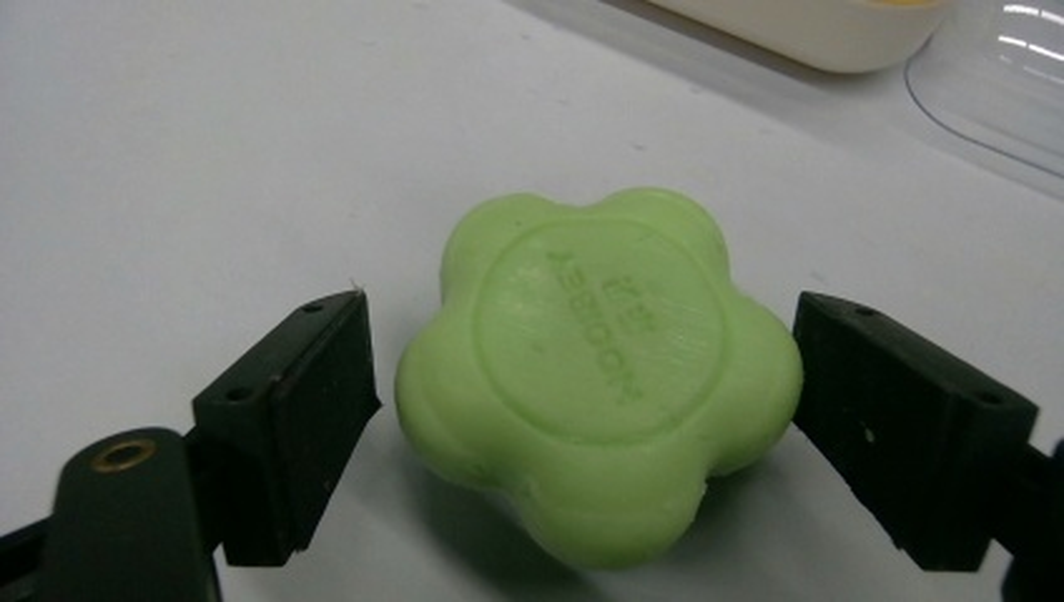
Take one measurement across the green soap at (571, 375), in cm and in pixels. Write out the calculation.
Actual size ≈ 5.4 cm
Endpoints: (458, 486), (719, 232)
Size in the image = sqrt((719 - 458)^2 + (486 - 232)^2) = 364 px
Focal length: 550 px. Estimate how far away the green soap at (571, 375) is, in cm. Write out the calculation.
Distance from the camera = focal length * actual size / size in the image = 550 * 5.4 / 364 = 8.2 cm
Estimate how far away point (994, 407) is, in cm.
6.0
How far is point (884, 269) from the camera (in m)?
0.126
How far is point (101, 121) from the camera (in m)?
0.152
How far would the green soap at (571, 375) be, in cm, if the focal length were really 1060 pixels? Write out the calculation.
Distance from the camera = focal length * actual size / size in the image = 1060 * 5.4 / 364 = 15.7 cm
